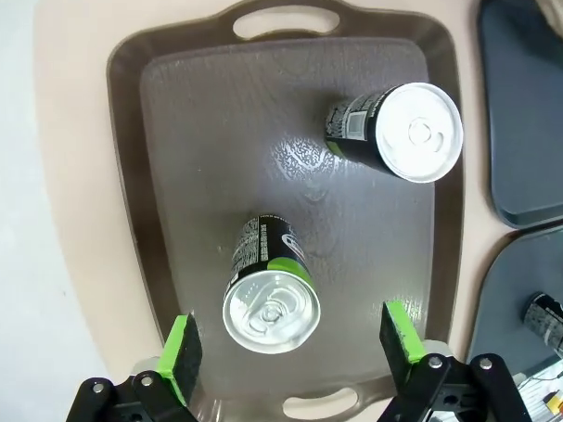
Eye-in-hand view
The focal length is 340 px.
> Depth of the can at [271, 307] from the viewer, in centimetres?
17.5 cm from the camera.
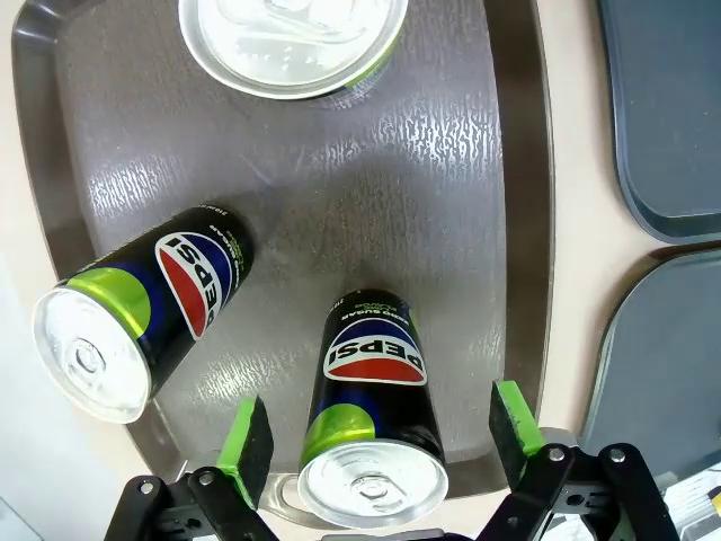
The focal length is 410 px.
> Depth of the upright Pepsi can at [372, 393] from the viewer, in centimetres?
15.2 cm from the camera.
